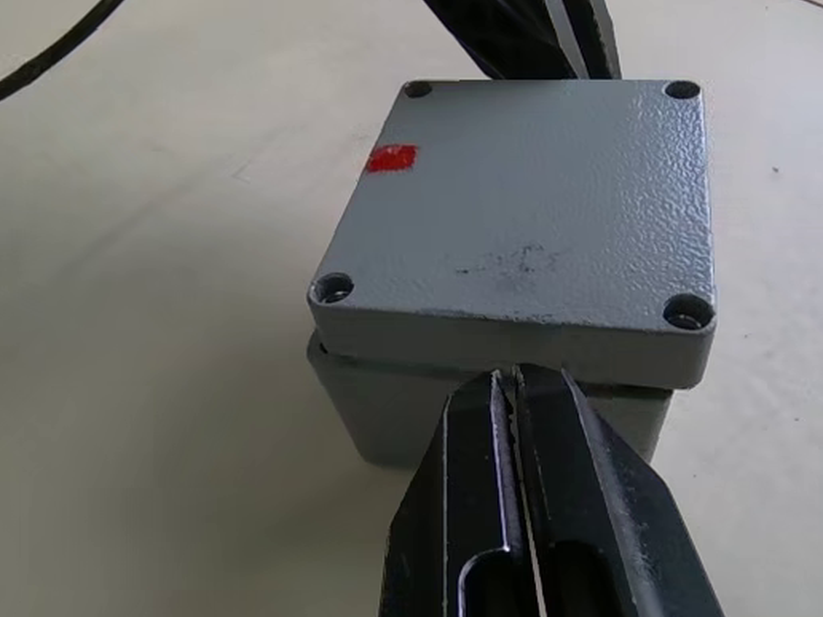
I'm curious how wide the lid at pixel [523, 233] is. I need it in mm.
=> Roughly 67 mm.
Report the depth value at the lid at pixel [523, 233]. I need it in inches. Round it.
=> Approximately 4 in.
